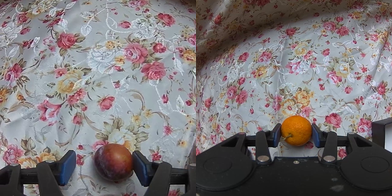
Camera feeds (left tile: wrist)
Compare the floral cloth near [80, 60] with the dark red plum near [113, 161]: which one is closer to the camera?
The dark red plum
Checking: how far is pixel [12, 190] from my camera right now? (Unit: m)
Approximately 0.058 metres
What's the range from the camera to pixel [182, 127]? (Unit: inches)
Approximately 6.6 inches
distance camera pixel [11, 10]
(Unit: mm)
Approximately 205 millimetres
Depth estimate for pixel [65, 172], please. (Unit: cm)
Approximately 10.1 centimetres
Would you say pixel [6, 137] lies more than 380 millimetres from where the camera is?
No
